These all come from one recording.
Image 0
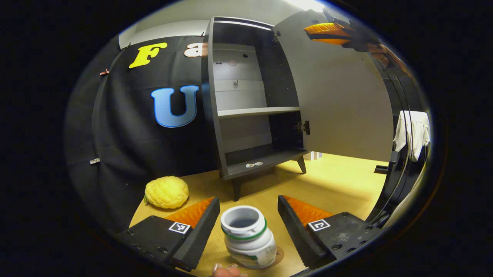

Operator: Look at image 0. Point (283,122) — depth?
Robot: 0.602 metres
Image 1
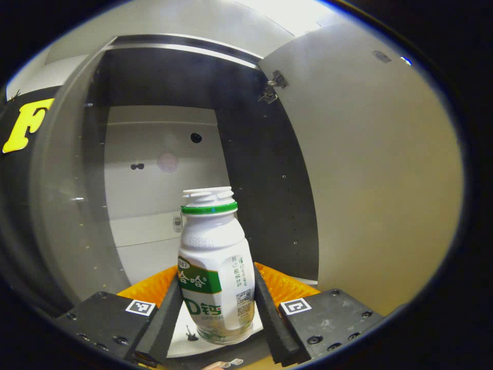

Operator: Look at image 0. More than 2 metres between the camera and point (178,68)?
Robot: no
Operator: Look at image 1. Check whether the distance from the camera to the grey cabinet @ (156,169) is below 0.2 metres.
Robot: no
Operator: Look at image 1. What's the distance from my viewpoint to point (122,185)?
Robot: 0.316 metres
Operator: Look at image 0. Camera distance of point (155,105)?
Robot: 0.585 metres
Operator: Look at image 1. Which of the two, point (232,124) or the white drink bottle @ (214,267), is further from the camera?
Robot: point (232,124)
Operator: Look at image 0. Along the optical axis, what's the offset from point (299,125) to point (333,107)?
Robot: -0.178 metres
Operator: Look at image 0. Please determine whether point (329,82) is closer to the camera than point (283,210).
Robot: no
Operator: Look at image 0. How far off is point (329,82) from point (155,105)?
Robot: 0.885 metres
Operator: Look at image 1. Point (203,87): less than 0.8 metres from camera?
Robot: yes
